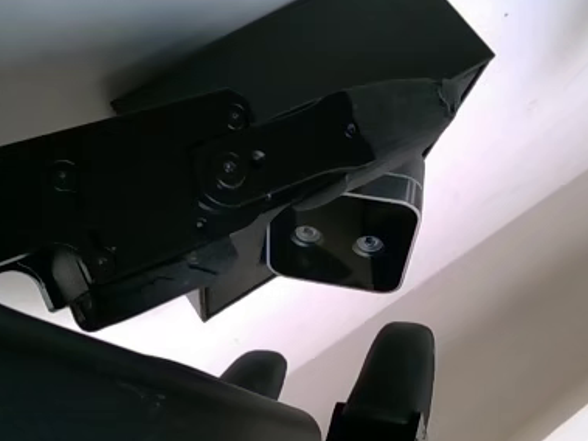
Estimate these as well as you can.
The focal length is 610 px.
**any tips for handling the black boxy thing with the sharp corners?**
grip it gently and evenly on opposite sides, keeping its corners from knocking into anything.

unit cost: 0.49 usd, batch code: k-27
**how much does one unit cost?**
one unit costs 0.49 usd.

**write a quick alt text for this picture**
dark robotic gripper parts in front of a black, boxy object against a pale background.

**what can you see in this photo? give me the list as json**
["black gripper parts", "black boxy object", "rounded hollow piece", "screws", "pale surface"]

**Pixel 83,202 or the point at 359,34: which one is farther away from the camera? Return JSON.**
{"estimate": "point at 359,34"}

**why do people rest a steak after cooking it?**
resting helps the meat hold on to more of its juices when you cut it.

